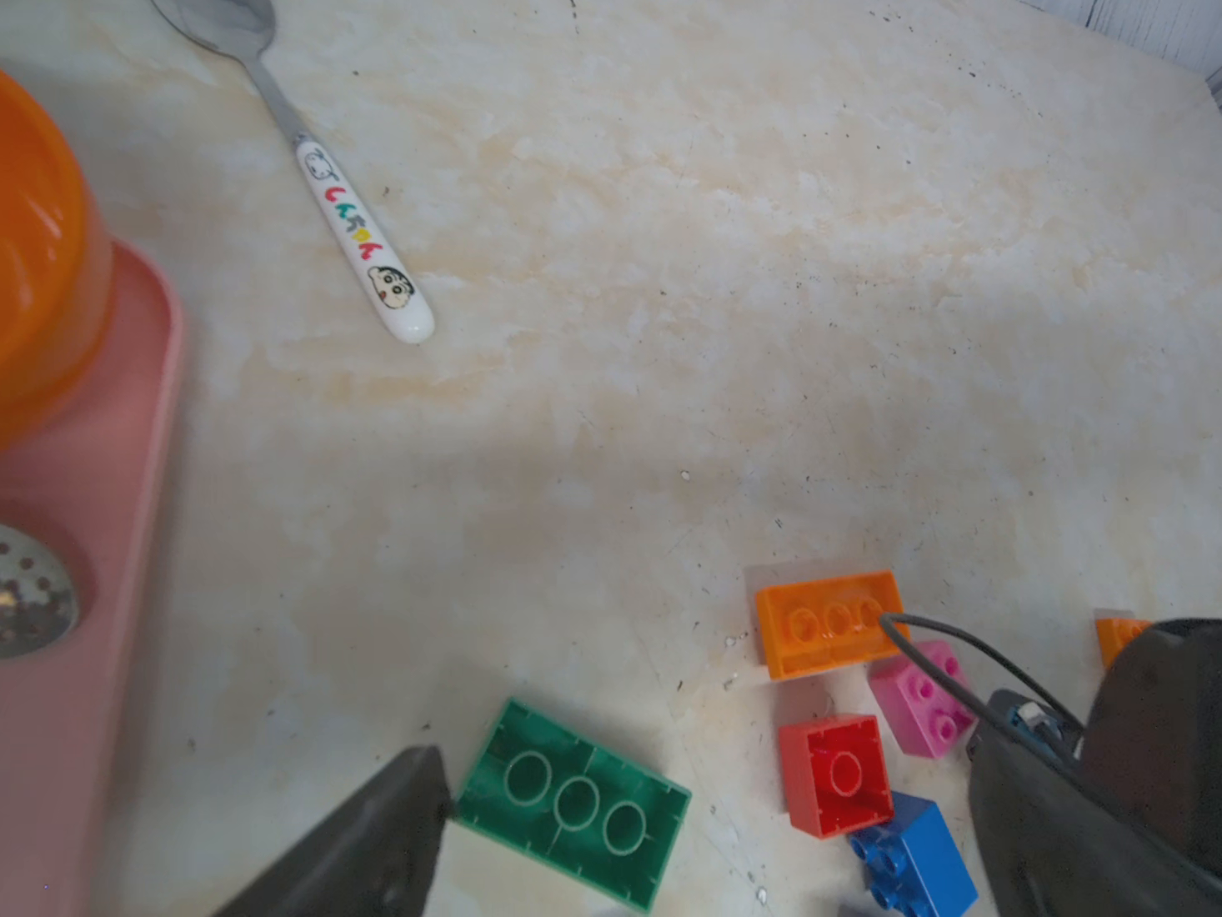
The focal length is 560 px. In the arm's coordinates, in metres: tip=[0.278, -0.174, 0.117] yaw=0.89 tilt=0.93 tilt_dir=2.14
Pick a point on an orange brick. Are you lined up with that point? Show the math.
Orange brick: pixel (826, 622)
Spot straight below the gripper: (584, 735)
Gap right in the image ≈ 0.090 m
Gap up in the image ≈ 0.035 m
Image right, in the arm's axes = (cos(yaw), sin(yaw)) = (cos(0.89), sin(0.89)) = (0.629, 0.777)
Image up, in the arm's axes = (-sin(yaw), cos(yaw)) = (-0.777, 0.629)
Move = gap right * image right + gap up * image up = 0.090 * (0.629, 0.777) + 0.035 * (-0.777, 0.629) = (0.029, 0.092) m
Goal = tip + move = (0.278, -0.174) + (0.029, 0.092) = (0.307, -0.082) m
Length of the move = sqrt(0.029^2 + 0.092^2) = 0.096 m
Lined up (within 0.02 m)? 0.096 >= 0.02, so no
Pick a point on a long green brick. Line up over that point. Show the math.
Long green brick: pixel (575, 801)
Spot straight below the gripper: (584, 735)
Gap right in the image ≈ 0.000 m
Gap up in the image ≈ -0.017 m
Image right, in the arm's axes = (cos(yaw), sin(yaw)) = (cos(0.89), sin(0.89)) = (0.629, 0.777)
Image up, in the arm's axes = (-sin(yaw), cos(yaw)) = (-0.777, 0.629)
Move = gap right * image right + gap up * image up = 0.000 * (0.629, 0.777) + (-0.017) * (-0.777, 0.629) = (0.013, -0.011) m
Goal = tip + move = (0.278, -0.174) + (0.013, -0.011) = (0.291, -0.185) m
Length of the move = sqrt(0.013^2 + (-0.011)^2) = 0.017 m
Lined up before the move (within 0.02 m)? 0.017 < 0.02, so yes
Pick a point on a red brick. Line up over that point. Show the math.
Red brick: pixel (833, 774)
Spot straight below the gripper: (584, 735)
Gap right in the image ≈ 0.090 m
Gap up in the image ≈ -0.014 m
Image right, in the arm's axes = (cos(yaw), sin(yaw)) = (cos(0.89), sin(0.89)) = (0.629, 0.777)
Image up, in the arm's axes = (-sin(yaw), cos(yaw)) = (-0.777, 0.629)
Move = gap right * image right + gap up * image up = 0.090 * (0.629, 0.777) + (-0.014) * (-0.777, 0.629) = (0.067, 0.061) m
Goal = tip + move = (0.278, -0.174) + (0.067, 0.061) = (0.345, -0.113) m
Length of the move = sqrt(0.067^2 + 0.061^2) = 0.091 m
Lined up before the move (within 0.02 m)? 0.091 >= 0.02, so no
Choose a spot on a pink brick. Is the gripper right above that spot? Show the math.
Pink brick: pixel (921, 710)
Spot straight below the gripper: (584, 735)
Gap right in the image ≈ 0.132 m
Gap up in the image ≈ 0.005 m
Image right, in the arm's axes = (cos(yaw), sin(yaw)) = (cos(0.89), sin(0.89)) = (0.629, 0.777)
Image up, in the arm's axes = (-sin(yaw), cos(yaw)) = (-0.777, 0.629)
Move = gap right * image right + gap up * image up = 0.132 * (0.629, 0.777) + 0.005 * (-0.777, 0.629) = (0.079, 0.106) m
Goal = tip + move = (0.278, -0.174) + (0.079, 0.106) = (0.357, -0.068) m
Length of the move = sqrt(0.079^2 + 0.106^2) = 0.132 m
Lined up (within 0.02 m)? 0.132 >= 0.02, so no
